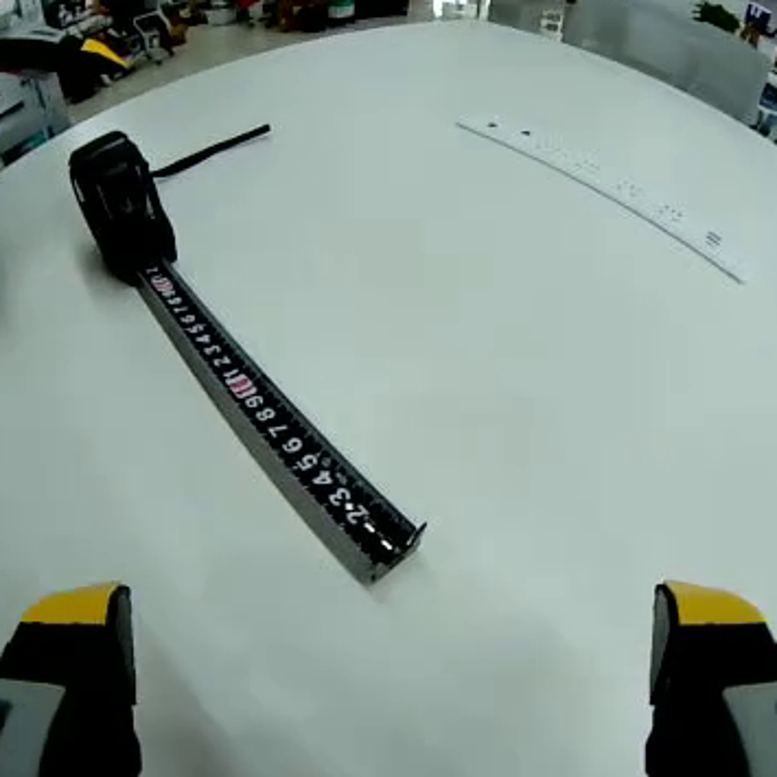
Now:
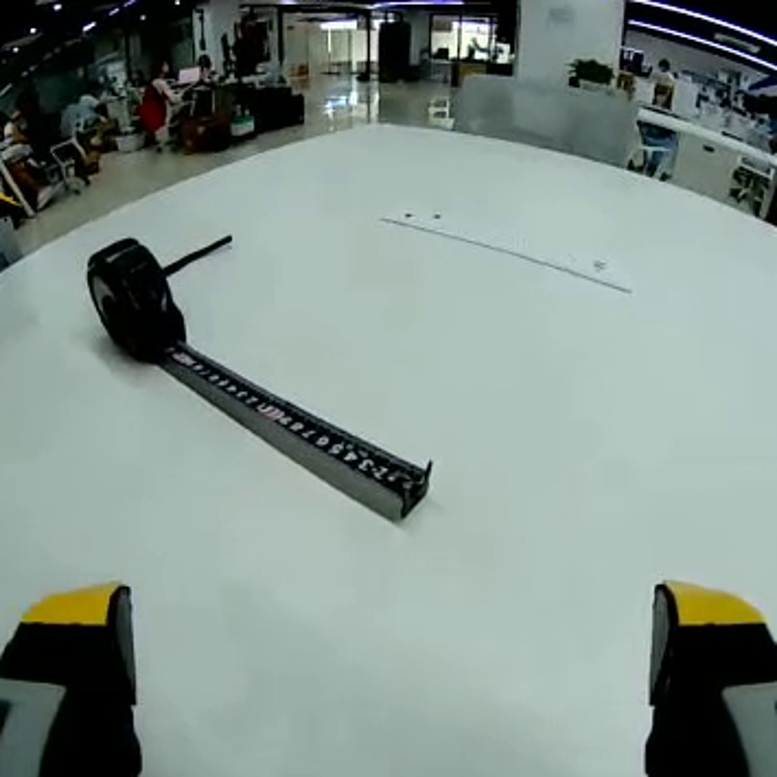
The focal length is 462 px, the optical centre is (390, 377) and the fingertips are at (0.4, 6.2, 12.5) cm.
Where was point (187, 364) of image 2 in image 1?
[162, 292]
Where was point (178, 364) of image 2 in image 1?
[154, 290]
